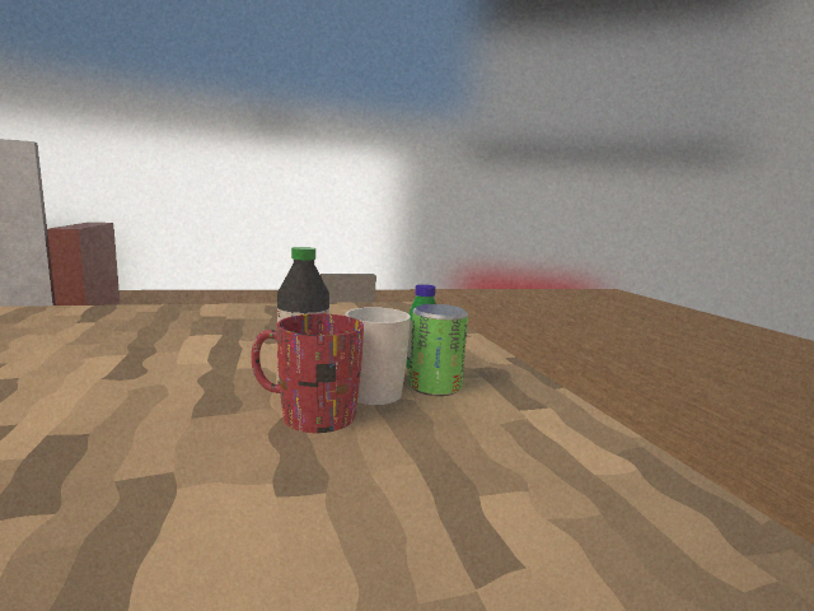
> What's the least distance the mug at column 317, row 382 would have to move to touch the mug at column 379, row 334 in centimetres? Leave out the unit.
0.5
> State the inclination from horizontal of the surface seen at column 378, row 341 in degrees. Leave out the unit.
89
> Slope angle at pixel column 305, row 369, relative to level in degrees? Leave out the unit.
88
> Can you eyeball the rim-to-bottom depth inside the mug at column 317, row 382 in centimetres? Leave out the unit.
10.5
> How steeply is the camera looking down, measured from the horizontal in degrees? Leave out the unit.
13
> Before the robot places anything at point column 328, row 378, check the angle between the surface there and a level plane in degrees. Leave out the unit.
87
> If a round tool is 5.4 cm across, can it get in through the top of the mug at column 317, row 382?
Yes.
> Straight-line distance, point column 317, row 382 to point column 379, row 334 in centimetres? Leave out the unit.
10.3
